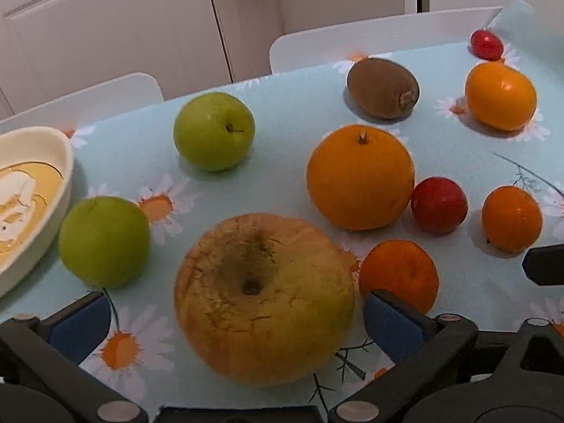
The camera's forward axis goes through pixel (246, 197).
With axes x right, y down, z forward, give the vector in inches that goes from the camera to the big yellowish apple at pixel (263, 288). (0.3, 1.2, 5.6)
